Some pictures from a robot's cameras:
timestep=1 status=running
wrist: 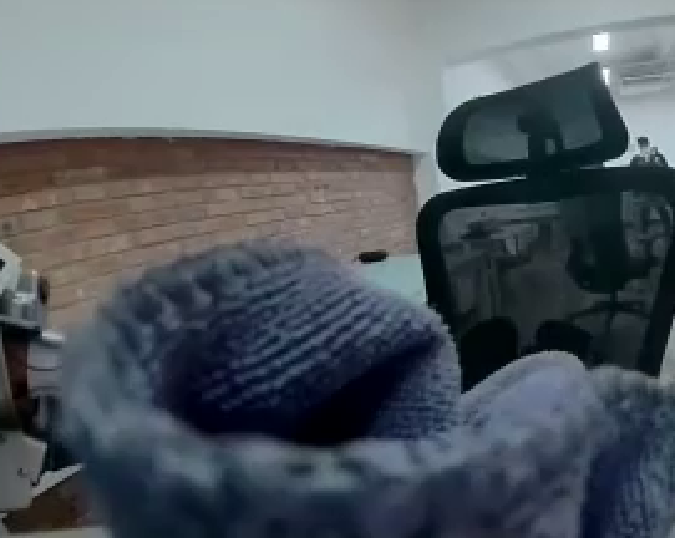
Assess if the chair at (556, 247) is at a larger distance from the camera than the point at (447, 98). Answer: No.
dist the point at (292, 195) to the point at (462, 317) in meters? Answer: 1.447 m.
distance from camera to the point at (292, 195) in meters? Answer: 1.968 m.
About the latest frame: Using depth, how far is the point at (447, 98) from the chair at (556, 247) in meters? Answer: 2.588 m.
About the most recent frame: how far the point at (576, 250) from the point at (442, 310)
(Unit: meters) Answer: 0.292 m.
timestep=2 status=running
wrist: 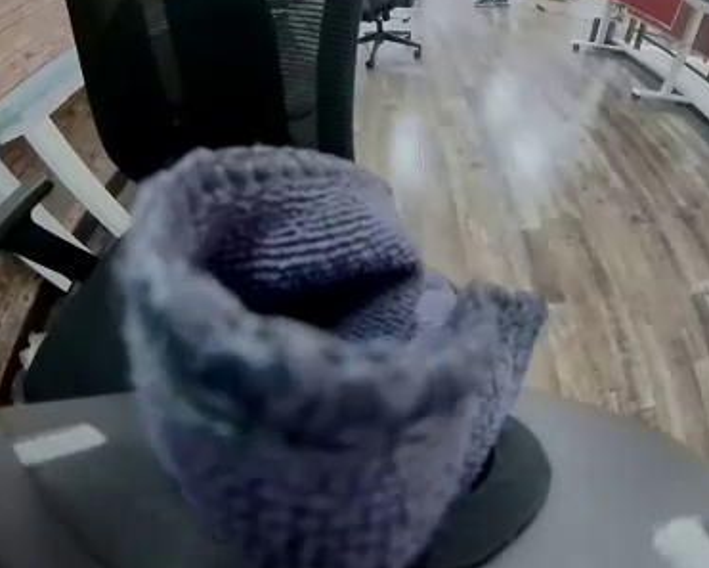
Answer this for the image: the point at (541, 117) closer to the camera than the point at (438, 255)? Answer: No.
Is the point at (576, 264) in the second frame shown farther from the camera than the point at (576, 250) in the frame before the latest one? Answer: Yes.
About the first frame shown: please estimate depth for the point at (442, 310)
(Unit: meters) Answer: 0.713 m.
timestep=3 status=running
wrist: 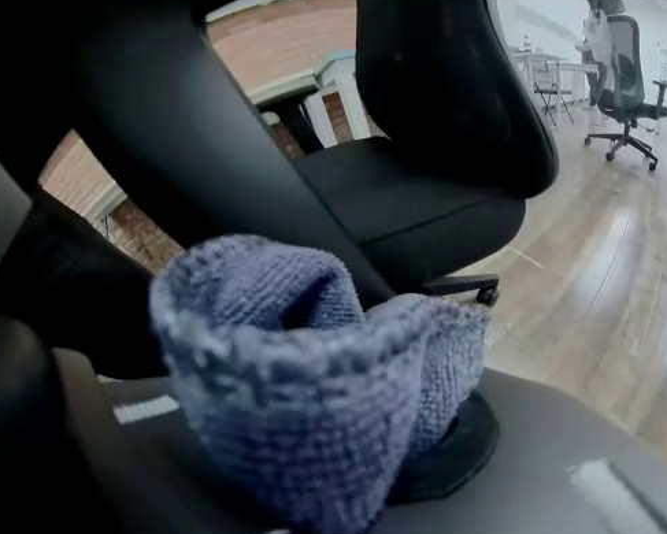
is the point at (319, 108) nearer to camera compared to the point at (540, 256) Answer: No.
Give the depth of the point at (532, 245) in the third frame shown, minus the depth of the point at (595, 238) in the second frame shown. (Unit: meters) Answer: -0.278 m.
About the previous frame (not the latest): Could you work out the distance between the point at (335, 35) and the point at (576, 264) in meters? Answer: 0.984 m.
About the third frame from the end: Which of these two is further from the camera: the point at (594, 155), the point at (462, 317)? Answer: The point at (462, 317).
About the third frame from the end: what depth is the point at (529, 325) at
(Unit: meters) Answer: 0.558 m.
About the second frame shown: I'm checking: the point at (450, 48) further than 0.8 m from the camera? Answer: Yes.
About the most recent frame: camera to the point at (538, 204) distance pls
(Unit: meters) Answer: 0.652 m.
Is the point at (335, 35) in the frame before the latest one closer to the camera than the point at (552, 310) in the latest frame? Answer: Yes.
